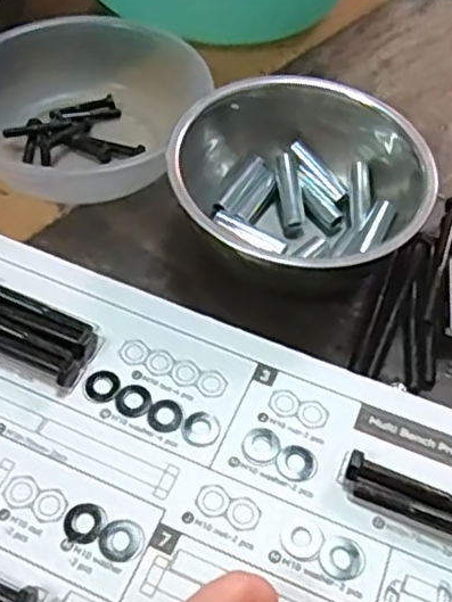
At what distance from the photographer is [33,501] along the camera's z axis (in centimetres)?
37.7

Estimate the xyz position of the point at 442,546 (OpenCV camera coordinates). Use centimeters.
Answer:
(10.6, 12.0, 37.2)

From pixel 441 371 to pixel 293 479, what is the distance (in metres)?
0.136

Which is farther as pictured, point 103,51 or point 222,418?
point 103,51

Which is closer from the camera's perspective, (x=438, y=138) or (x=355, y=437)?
(x=355, y=437)

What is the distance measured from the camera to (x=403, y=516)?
1.250 ft

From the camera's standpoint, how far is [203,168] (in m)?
0.515

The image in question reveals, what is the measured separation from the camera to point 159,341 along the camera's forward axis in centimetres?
44.0

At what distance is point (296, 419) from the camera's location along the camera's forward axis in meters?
0.414

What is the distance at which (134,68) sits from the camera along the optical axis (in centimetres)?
59.9

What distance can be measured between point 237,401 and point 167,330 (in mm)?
62

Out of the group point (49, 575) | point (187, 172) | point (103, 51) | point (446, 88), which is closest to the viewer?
point (49, 575)

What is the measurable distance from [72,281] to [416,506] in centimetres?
23.9

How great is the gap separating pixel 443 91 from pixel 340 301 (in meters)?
0.268

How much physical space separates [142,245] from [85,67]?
17.7 cm

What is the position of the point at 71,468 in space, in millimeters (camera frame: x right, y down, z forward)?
(-81, 87, 390)

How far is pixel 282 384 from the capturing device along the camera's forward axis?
42.8 cm

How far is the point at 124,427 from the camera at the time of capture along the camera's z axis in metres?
0.407

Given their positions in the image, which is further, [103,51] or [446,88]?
[446,88]

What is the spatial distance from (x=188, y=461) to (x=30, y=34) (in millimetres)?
367

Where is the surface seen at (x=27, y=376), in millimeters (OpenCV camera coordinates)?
(-112, 42, 419)

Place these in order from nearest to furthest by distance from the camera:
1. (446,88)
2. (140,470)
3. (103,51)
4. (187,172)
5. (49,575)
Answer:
(49,575) < (140,470) < (187,172) < (103,51) < (446,88)

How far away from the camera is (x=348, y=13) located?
0.734 meters
